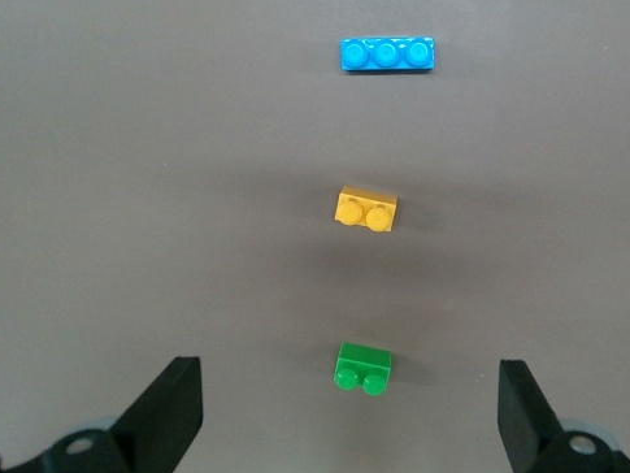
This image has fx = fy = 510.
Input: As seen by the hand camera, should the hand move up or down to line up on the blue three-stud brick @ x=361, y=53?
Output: Up
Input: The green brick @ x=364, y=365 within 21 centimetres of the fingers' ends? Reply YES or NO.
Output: NO
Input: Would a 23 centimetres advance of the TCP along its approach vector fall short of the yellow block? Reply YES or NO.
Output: YES
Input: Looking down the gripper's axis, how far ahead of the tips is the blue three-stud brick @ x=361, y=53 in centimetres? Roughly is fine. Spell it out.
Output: Thirty-five centimetres
